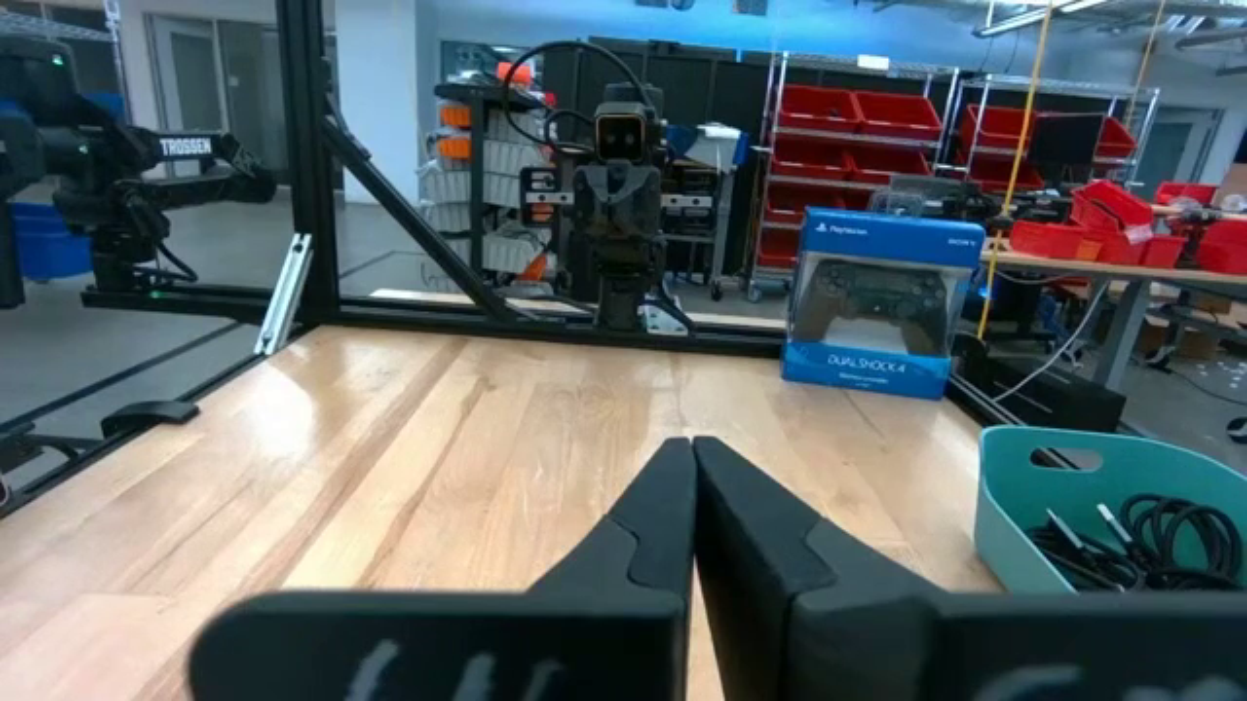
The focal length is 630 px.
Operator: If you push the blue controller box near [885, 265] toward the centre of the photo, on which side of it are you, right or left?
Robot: right
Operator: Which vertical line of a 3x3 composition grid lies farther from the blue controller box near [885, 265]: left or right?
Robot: left
